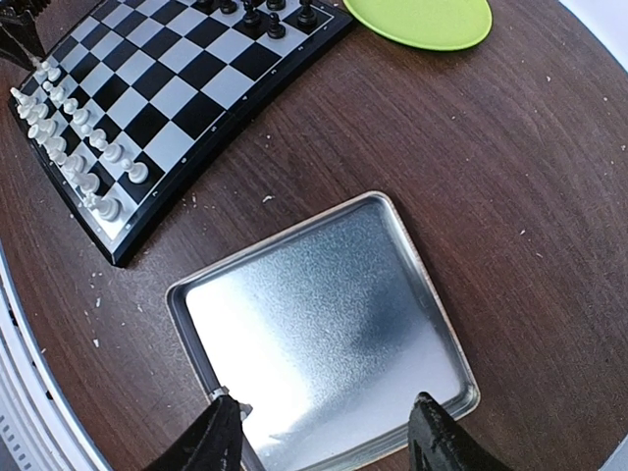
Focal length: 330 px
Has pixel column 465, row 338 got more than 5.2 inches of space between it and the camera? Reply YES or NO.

YES

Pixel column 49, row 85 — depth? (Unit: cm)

roughly 24.2 centimeters

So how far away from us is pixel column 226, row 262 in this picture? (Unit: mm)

roughly 220 millimeters

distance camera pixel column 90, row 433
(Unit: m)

roughly 0.198 meters

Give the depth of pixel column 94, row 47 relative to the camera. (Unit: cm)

roughly 25.0 centimeters

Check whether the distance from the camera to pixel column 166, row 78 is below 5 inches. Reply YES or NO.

NO

